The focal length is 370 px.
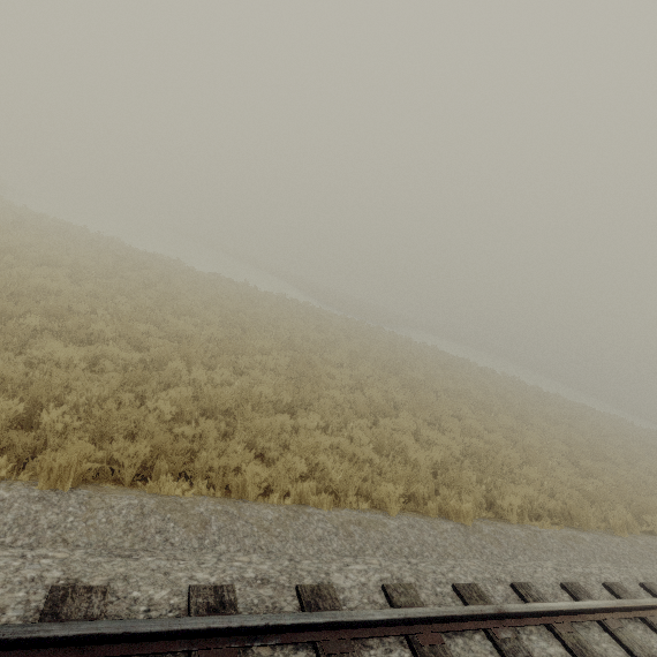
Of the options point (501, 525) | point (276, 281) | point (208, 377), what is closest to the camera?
point (501, 525)

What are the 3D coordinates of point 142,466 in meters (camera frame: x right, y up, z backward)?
(-2.78, -2.05, -5.39)

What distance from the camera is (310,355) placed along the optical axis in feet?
47.5

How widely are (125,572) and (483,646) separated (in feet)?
12.3

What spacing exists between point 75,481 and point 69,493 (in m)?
0.31

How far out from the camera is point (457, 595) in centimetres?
461

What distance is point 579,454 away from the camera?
584 inches

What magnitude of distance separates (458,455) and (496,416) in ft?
25.9

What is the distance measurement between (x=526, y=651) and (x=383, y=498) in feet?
8.50

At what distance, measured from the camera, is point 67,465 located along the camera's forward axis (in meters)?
4.16

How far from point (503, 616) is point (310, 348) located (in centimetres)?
1187

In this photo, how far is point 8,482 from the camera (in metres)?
3.93

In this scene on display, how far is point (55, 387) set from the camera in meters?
5.87

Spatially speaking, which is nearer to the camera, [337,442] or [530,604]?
[530,604]

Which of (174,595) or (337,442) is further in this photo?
(337,442)

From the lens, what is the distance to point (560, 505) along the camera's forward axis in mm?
9233

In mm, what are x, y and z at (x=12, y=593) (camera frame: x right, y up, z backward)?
(-2434, -2032, -2749)

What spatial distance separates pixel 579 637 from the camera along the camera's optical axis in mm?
4645

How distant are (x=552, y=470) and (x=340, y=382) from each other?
296 inches

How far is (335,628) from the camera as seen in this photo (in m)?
3.43

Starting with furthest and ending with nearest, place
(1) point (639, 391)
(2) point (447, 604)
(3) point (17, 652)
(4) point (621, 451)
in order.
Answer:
(1) point (639, 391) → (4) point (621, 451) → (2) point (447, 604) → (3) point (17, 652)

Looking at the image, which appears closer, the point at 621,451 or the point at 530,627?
the point at 530,627
